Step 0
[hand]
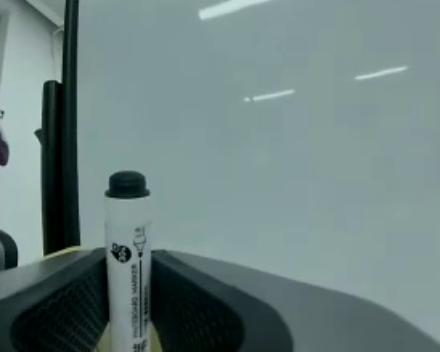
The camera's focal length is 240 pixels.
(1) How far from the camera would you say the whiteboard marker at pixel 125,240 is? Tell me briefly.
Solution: About 8.7 centimetres from the camera.
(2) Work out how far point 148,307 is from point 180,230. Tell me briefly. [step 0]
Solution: Looks like 8.4 centimetres.
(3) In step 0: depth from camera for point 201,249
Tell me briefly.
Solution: Close to 17.7 centimetres.
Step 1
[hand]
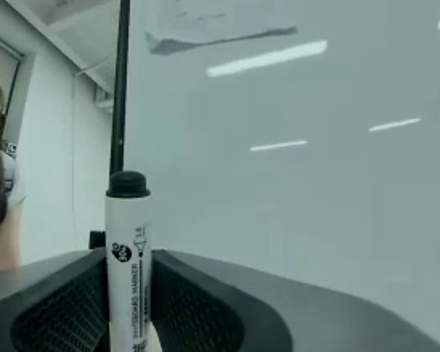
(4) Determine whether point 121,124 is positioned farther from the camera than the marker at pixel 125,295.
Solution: yep
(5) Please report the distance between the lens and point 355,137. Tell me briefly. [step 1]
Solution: Maybe 23.8 centimetres.
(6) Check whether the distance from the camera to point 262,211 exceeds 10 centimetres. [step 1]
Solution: yep
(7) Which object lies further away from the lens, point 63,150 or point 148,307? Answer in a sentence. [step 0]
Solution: It would be point 63,150.
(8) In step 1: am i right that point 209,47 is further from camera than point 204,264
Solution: yep
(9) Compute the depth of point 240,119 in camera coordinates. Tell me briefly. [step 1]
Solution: 25.9 centimetres or so.
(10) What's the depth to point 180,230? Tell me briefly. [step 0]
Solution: Roughly 18.0 centimetres.
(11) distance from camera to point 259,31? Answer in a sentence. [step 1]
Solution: I'd estimate 26.6 centimetres.
